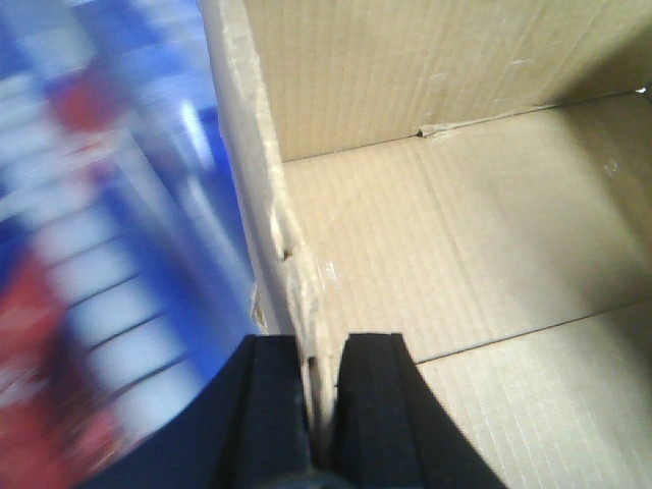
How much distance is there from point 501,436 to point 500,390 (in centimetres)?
2.4

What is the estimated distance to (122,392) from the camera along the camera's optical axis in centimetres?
29.8

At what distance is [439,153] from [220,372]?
0.948 ft

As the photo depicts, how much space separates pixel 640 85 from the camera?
379 mm

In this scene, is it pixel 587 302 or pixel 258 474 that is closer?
pixel 258 474

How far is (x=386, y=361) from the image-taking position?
0.306 ft

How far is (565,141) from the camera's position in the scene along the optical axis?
0.364 metres

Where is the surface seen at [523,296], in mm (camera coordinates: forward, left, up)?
(309, -128, -46)

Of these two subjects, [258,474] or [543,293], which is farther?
[543,293]

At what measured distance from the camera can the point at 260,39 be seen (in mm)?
234

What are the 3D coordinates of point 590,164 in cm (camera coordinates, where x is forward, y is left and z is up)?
(35.7, -19.5, 4.0)

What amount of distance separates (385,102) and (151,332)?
0.202 metres

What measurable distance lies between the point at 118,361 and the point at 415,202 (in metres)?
0.209

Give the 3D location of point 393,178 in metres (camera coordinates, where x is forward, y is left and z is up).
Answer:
(0.340, -0.054, 0.029)

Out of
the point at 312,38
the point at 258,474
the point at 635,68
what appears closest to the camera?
the point at 258,474

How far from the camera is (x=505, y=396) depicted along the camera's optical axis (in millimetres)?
284

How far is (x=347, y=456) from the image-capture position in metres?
0.074

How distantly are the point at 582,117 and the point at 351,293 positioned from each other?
0.223m

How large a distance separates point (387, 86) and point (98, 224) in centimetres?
21.0

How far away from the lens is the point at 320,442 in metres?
0.083

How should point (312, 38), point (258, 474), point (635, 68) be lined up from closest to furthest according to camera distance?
1. point (258, 474)
2. point (312, 38)
3. point (635, 68)

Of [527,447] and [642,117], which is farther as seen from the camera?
[642,117]

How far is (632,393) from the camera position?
11.34 inches
